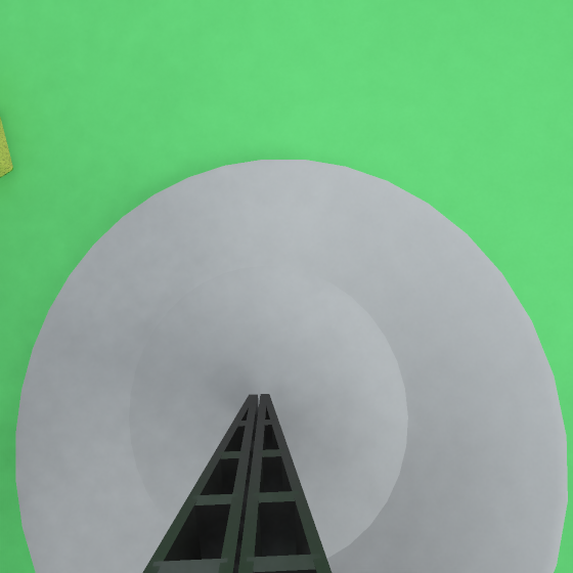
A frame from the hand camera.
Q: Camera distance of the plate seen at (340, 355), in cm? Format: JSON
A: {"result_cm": 13.7}
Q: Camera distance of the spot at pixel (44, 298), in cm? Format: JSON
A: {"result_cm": 17.8}
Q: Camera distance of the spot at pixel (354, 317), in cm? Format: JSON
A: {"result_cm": 13.9}
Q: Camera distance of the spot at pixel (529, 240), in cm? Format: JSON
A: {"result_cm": 13.5}
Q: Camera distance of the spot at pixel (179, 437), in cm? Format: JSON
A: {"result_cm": 14.3}
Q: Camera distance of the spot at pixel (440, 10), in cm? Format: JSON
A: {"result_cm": 16.5}
